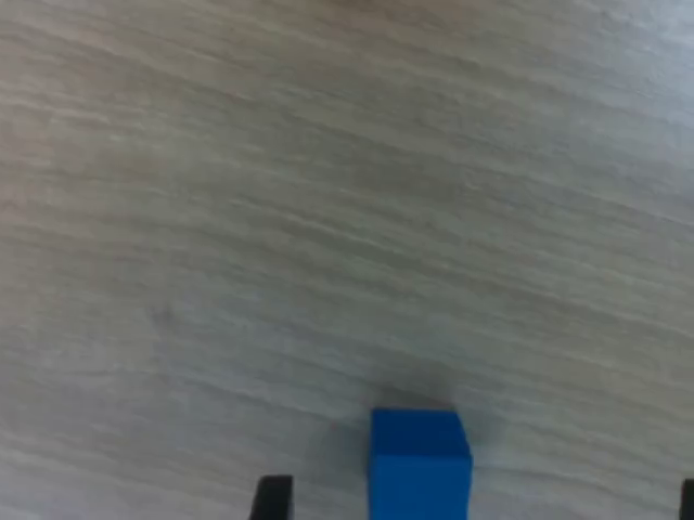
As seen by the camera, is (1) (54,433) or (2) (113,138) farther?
(1) (54,433)

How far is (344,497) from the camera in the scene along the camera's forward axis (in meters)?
0.204

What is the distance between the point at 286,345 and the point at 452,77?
8.6 centimetres

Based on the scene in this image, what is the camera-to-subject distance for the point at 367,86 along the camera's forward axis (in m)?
0.169

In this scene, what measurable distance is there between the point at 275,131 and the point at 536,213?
2.87 inches

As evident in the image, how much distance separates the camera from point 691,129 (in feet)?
0.567

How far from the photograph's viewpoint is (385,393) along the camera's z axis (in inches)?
7.65

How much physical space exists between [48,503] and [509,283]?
0.154m

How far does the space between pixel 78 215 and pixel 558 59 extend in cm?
13.1

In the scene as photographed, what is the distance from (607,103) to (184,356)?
13.3 centimetres

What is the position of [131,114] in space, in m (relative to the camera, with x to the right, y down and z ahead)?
(-0.055, -0.038, 0.171)

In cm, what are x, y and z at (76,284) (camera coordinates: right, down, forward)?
(-7.4, 0.6, 18.4)

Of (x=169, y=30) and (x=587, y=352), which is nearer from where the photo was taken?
(x=169, y=30)

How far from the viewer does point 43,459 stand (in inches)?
7.89

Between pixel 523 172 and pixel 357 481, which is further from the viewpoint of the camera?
pixel 357 481

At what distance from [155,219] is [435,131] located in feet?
0.256

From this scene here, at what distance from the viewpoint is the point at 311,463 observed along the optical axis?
20.1 cm

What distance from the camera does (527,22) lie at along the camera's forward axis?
16.5cm

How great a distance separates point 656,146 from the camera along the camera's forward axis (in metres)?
0.174

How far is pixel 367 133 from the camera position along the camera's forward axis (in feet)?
0.567

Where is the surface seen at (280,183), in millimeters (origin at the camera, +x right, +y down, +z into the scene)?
(-18, -21, 176)
